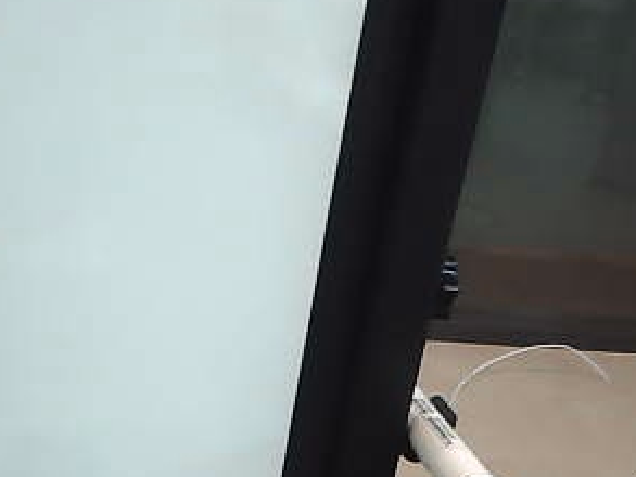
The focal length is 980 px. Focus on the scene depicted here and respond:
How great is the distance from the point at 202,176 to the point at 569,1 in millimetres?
2196

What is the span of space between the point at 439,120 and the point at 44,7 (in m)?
0.116

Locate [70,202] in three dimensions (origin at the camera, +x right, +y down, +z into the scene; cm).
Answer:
(-7.5, -1.1, 29.5)

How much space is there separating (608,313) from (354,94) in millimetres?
2492

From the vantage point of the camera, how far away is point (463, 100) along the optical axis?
29.3 centimetres

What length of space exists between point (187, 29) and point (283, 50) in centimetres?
2.9

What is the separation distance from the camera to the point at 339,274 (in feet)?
1.033

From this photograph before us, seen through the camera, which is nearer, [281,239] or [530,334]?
[281,239]

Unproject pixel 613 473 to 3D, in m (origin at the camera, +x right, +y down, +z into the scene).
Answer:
(0.604, 0.485, 2.062)

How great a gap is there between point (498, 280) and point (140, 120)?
2336 millimetres

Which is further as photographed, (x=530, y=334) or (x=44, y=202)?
(x=530, y=334)

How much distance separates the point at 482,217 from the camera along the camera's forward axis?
2497 mm

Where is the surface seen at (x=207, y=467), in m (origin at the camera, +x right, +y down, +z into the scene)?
(-0.038, 0.079, 0.332)

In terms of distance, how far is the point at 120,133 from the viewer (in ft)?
0.958

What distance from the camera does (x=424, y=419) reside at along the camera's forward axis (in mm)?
329

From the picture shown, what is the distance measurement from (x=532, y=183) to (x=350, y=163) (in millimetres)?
2250

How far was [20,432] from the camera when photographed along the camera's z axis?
314mm

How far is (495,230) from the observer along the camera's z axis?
2519 mm

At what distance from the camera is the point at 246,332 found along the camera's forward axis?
0.320 metres

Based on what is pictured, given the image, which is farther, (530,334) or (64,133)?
(530,334)

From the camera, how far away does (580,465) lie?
2.072 meters
